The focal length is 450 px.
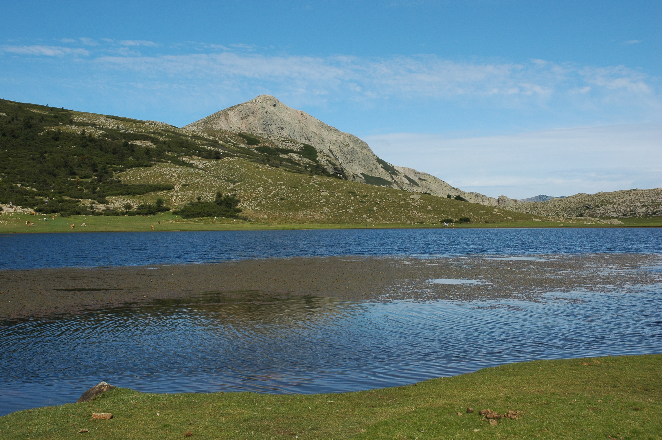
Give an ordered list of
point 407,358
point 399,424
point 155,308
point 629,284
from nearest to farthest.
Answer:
point 399,424
point 407,358
point 155,308
point 629,284

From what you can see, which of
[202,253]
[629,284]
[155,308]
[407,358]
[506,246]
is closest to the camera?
[407,358]

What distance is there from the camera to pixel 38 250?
56.5 m

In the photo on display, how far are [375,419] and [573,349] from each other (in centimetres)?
946

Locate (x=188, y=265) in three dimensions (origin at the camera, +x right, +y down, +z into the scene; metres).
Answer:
(-14.07, 4.45, 44.22)

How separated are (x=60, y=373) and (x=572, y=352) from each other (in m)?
16.3

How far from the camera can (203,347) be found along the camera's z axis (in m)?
16.3

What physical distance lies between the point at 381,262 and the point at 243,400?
36.9 metres

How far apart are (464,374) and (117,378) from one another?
10072 millimetres

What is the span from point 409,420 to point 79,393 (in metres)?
8.82

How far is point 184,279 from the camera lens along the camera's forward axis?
34594 millimetres

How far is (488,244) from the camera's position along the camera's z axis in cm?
7450

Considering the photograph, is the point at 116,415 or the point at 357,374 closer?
the point at 116,415

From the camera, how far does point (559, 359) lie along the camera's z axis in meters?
13.9

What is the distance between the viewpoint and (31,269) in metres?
40.2

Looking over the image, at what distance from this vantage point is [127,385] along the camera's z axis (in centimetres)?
1259

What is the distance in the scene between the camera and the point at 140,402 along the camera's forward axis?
34.4 feet

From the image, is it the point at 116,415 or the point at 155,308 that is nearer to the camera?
the point at 116,415

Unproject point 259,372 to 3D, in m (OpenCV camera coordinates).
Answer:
(-2.15, 4.59, 13.52)

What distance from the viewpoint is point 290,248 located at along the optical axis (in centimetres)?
6334

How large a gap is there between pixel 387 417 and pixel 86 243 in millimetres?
71802

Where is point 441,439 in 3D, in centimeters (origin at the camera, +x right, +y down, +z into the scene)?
(203, 402, 825)

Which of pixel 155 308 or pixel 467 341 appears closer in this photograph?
pixel 467 341
